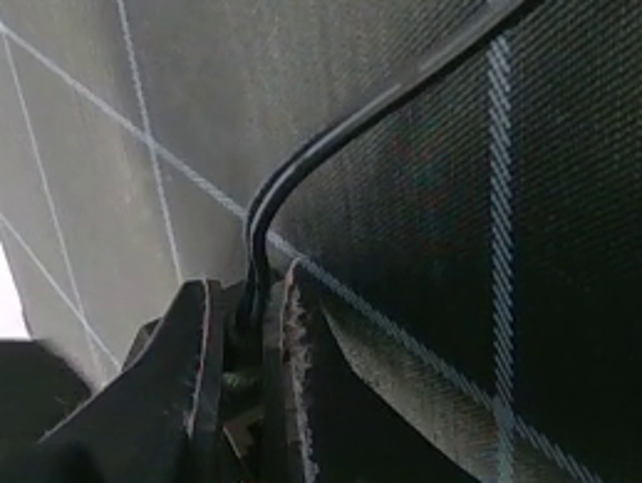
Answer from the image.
Depth to pixel (154, 152), please. (Unit: centimeters) Round it. Write numbers in words. Answer: twenty centimetres
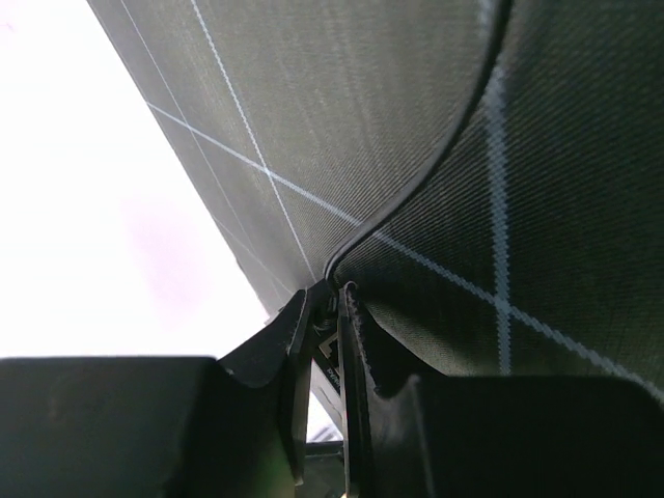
Depth to pixel (269, 227), please. (Unit: centimeters) Round it. Write numbers in words. Answer: twenty-one centimetres
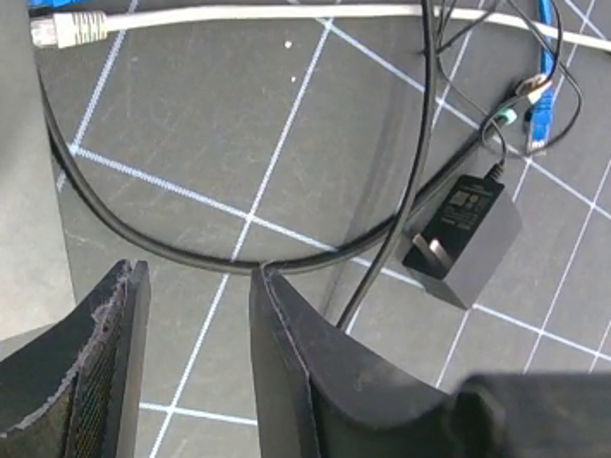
Depth to pixel (62, 371), please. (Unit: centimeters) Round it. Write numbers in words. Answer: eight centimetres
